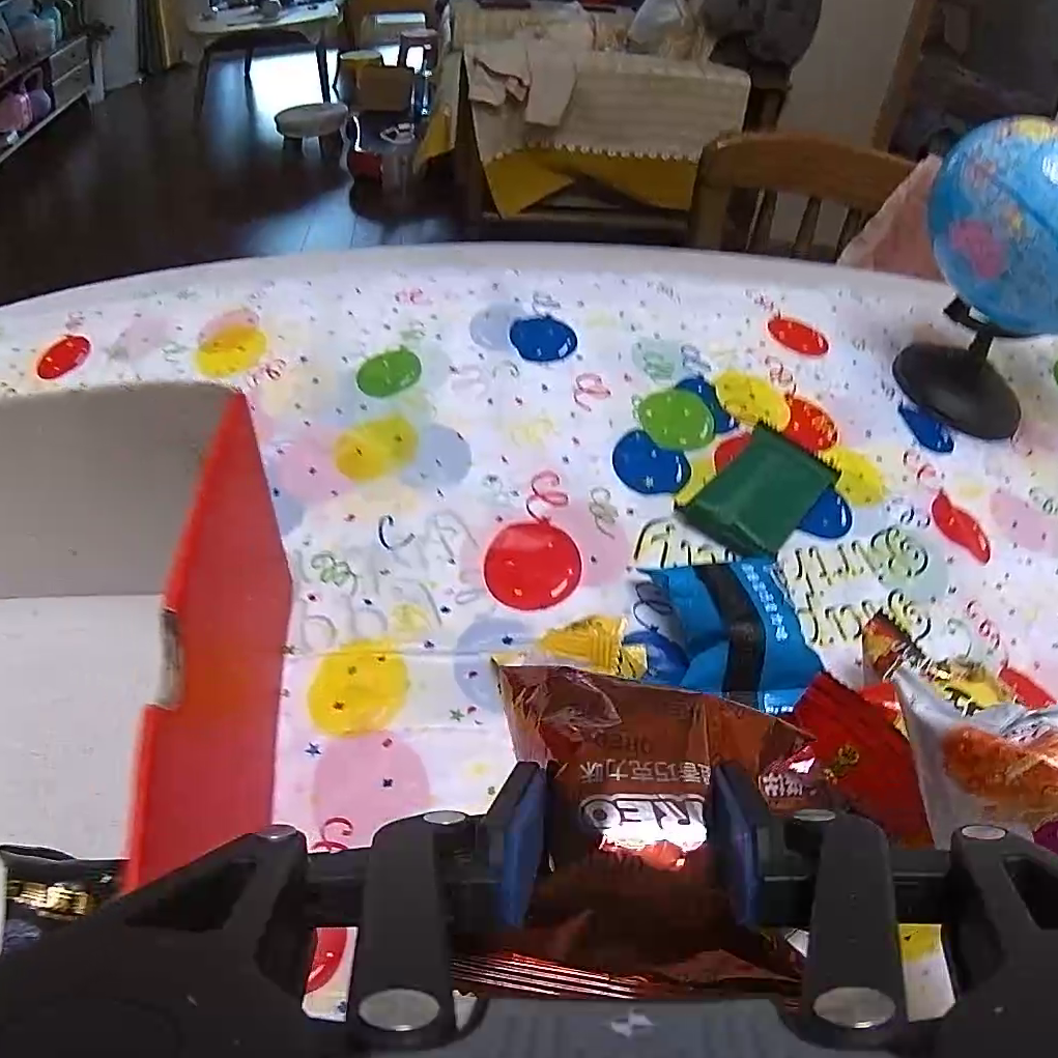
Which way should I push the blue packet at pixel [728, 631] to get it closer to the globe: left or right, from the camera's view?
right

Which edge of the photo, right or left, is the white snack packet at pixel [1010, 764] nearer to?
right

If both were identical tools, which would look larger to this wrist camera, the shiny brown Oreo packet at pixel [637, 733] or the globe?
the shiny brown Oreo packet

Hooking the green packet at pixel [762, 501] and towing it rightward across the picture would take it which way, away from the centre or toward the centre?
away from the centre

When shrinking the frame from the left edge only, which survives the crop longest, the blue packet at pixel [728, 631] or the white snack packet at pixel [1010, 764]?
the white snack packet

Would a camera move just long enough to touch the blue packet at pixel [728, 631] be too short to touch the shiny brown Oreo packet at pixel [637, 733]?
no

